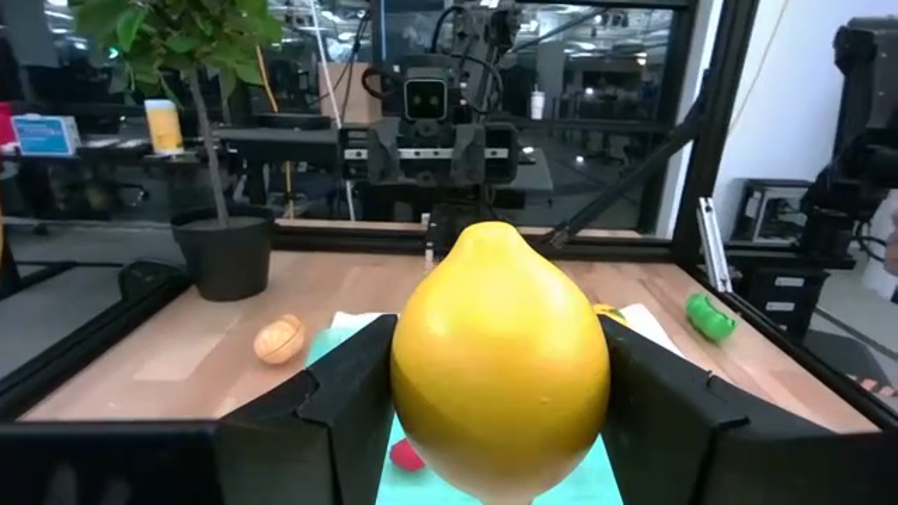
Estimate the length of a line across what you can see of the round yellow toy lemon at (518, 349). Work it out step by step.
True size: about 3.9 cm
Edge pixels: (422, 456), (576, 286)
Size in pixels = sqrt((576 - 422)^2 + (456 - 286)^2) = 229 px
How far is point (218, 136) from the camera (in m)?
1.06
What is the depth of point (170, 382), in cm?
40.5
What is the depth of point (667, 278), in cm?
69.2
